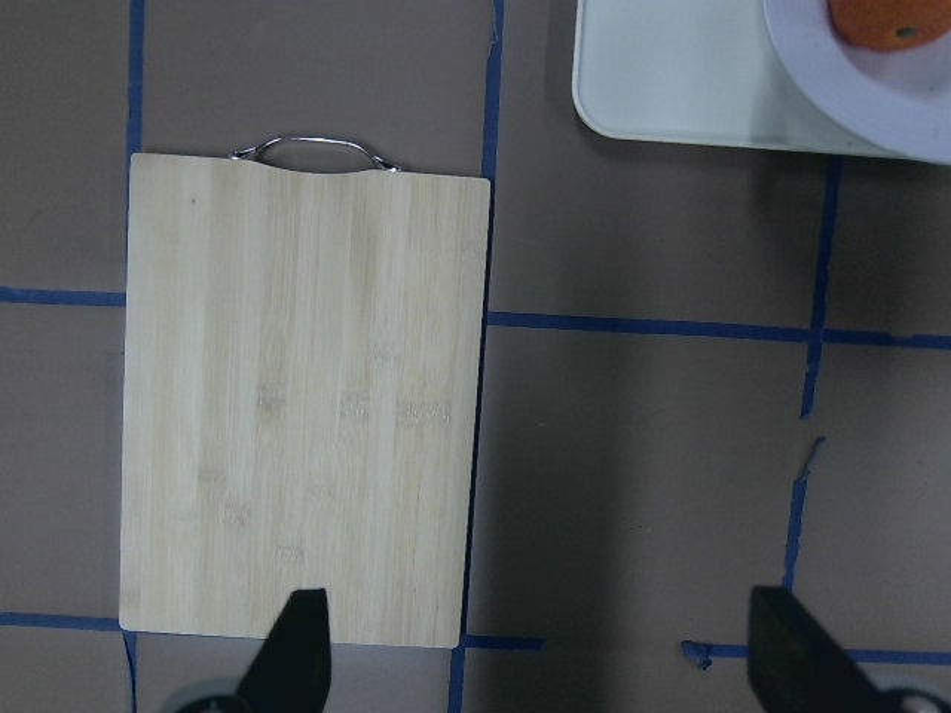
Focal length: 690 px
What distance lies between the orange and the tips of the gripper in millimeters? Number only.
435
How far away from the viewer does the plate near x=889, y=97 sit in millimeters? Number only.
429
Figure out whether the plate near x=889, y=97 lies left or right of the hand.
right
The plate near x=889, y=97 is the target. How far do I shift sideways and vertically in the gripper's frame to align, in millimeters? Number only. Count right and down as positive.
[244, -192]
